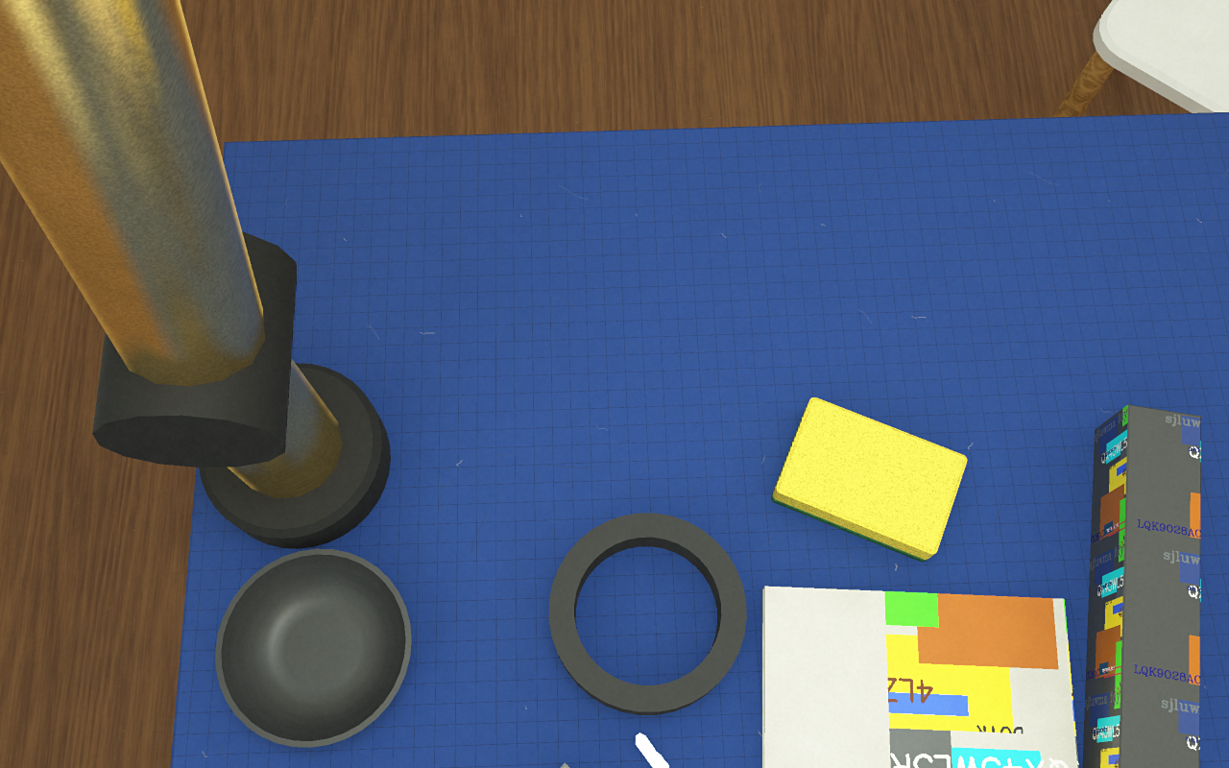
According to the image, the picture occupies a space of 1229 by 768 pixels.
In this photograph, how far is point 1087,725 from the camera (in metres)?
0.60

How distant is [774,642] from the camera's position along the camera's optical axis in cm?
61.3

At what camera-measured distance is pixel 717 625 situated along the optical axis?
620 mm

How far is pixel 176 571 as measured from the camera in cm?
154.2

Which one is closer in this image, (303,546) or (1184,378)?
(303,546)

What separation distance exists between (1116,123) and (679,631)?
41.7cm

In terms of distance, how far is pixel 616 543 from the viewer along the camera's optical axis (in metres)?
0.62

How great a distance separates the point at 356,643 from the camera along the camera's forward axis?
0.62 metres

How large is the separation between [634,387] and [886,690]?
0.21 m

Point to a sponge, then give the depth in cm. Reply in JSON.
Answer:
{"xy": [870, 480], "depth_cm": 62.7}

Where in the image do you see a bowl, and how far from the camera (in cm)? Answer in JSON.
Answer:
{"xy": [313, 648], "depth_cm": 61.7}

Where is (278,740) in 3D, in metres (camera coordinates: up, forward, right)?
(-0.177, 0.582, -0.166)

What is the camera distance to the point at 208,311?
398 millimetres

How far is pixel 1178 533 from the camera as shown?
23.42 inches

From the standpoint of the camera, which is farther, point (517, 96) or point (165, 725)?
point (517, 96)

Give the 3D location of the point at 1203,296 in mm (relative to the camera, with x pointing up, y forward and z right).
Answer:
(52, 690, 347)

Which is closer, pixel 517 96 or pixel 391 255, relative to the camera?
pixel 391 255

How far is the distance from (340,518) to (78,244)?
29.9 centimetres

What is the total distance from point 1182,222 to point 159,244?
1.972ft
